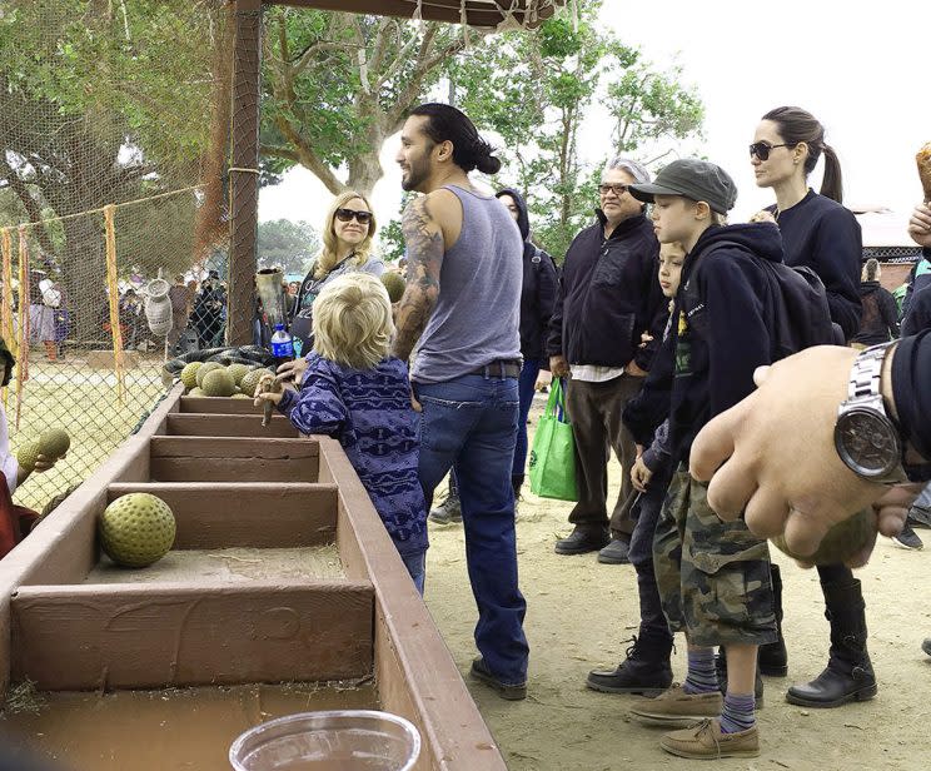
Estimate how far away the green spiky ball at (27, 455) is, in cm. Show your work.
Edges: (30, 441), (30, 470)
Physical size: about 13.8 cm
Size in the image = 470 - 441 = 29 px
Focal length: about 940 px
Distance = focal length * physical size / size in the image = 940 * 13.8 / 29 = 447.3 cm
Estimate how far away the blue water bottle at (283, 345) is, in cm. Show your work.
Edges: (277, 323), (285, 362)
Physical size: about 22.8 cm
Size in the image = sqrt((285 - 277)^2 + (362 - 323)^2) = 40 px
Distance = focal length * physical size / size in the image = 940 * 22.8 / 40 = 535.8 cm
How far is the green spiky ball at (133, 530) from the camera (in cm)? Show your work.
Edges: (98, 530), (176, 530)
Physical size: about 18.7 cm
Size in the image = 176 - 98 = 78 px
Distance = focal length * physical size / size in the image = 940 * 18.7 / 78 = 225.4 cm
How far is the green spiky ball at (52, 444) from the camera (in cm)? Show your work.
Edges: (38, 444), (70, 444)
Physical size: about 15.1 cm
Size in the image = 70 - 38 = 32 px
Distance = focal length * physical size / size in the image = 940 * 15.1 / 32 = 443.6 cm
